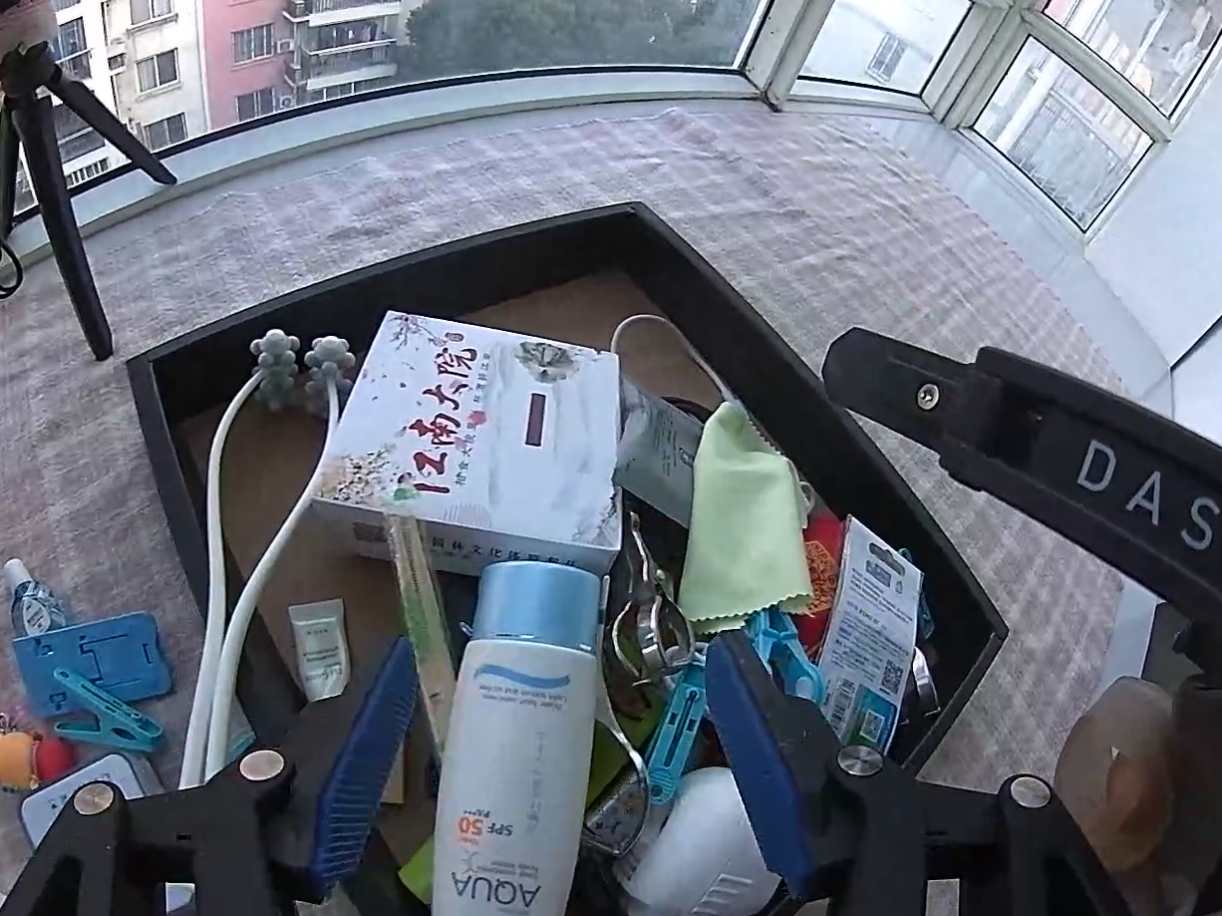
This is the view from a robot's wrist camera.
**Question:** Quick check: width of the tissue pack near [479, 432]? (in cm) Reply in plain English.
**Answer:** For the tissue pack near [479, 432], the width is 12 centimeters.

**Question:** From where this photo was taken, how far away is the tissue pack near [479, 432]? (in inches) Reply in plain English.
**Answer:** Along the camera's viewing axis, the tissue pack near [479, 432] is 10 inches out.

